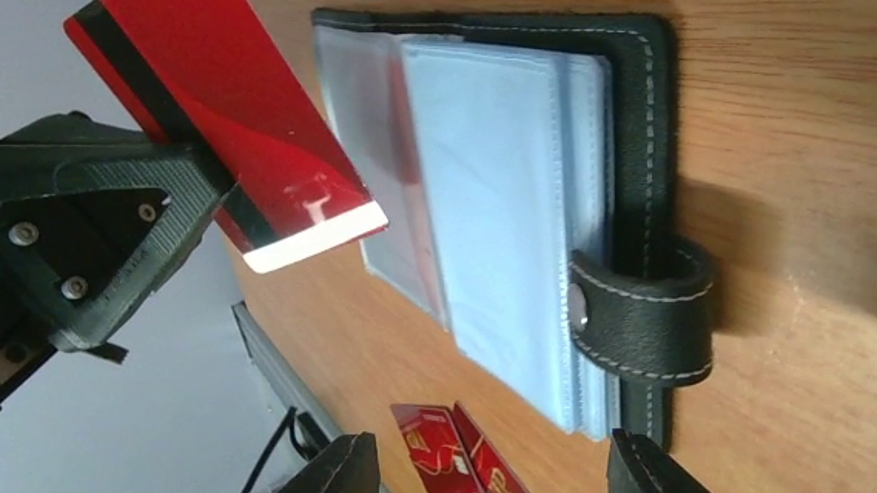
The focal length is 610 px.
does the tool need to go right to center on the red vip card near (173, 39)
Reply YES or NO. NO
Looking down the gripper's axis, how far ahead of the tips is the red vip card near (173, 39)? about 8.7cm
